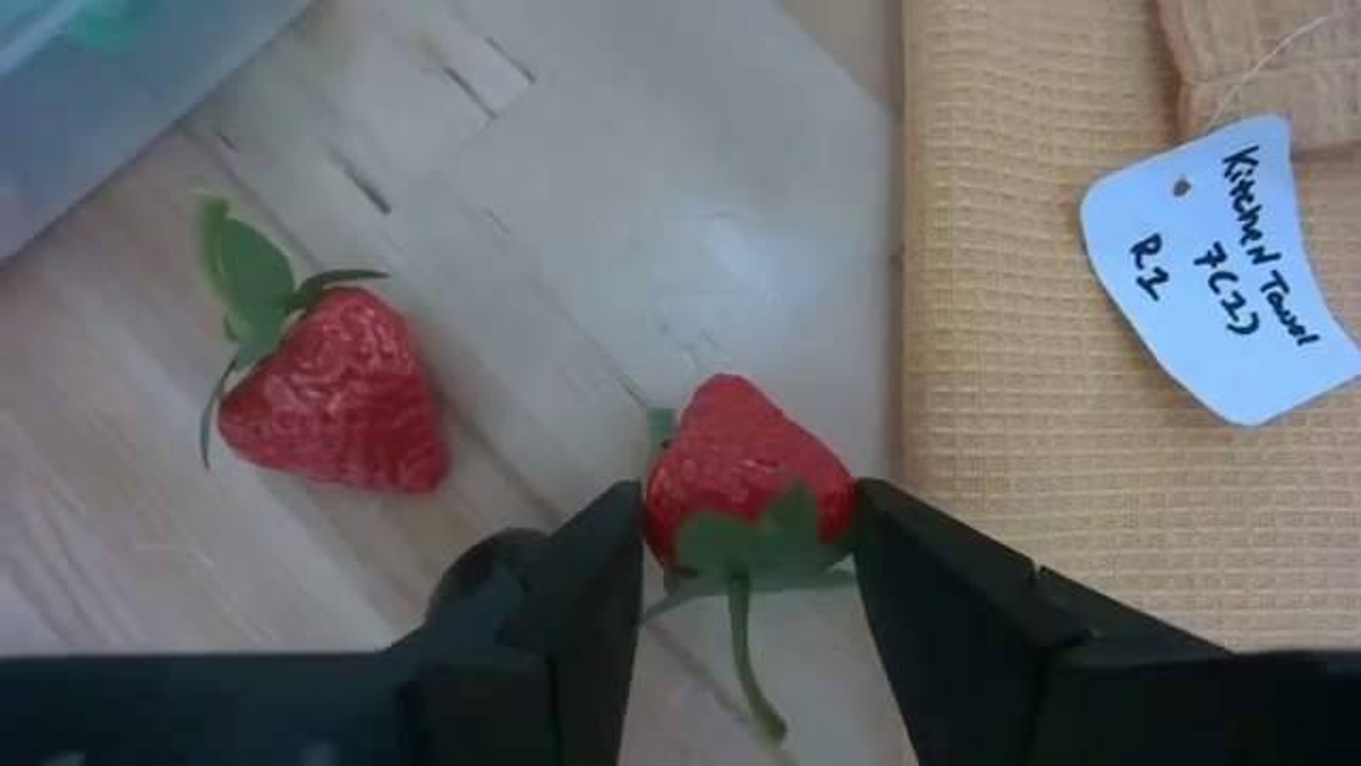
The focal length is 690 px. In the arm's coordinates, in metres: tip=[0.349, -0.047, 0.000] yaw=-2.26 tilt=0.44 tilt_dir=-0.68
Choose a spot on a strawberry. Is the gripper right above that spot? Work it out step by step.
Strawberry: pixel (743, 473)
Where the gripper would land: (750, 503)
Error right in the image ≈ -0.002 m
Error up in the image ≈ 0.004 m
Image right, in the arm's axes = (cos(yaw), sin(yaw)) = (cos(-2.26), sin(-2.26)) = (-0.636, -0.772)
Image up, in the arm's axes = (-sin(yaw), cos(yaw)) = (0.772, -0.636)
Move = error right × image right + error up × image up = -0.002 × (-0.636, -0.772) + 0.004 × (0.772, -0.636) = (0.004, -0.001) m
Goal = tip + move = (0.349, -0.047) + (0.004, -0.001) = (0.353, -0.048) m
Distance to move = √(0.004² + (-0.001)²) = 0.004 m
Lined up (within 0.02 m)? 0.004 < 0.02, so yes
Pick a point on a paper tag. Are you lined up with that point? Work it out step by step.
Paper tag: pixel (1236, 264)
Where the gripper would land: (750, 503)
Error right in the image ≈ 0.086 m
Error up in the image ≈ 0.040 m
Image right, in the arm's axes = (cos(yaw), sin(yaw)) = (cos(-2.26), sin(-2.26)) = (-0.636, -0.772)
Image up, in the arm's axes = (-sin(yaw), cos(yaw)) = (0.772, -0.636)
Move = error right × image right + error up × image up = 0.086 × (-0.636, -0.772) + 0.040 × (0.772, -0.636) = (-0.024, -0.092) m
Goal = tip + move = (0.349, -0.047) + (-0.024, -0.092) = (0.325, -0.139) m
Distance to move = √((-0.024)² + (-0.092)²) = 0.095 m
Lined up (within 0.02 m)? 0.095 ≥ 0.02, so no
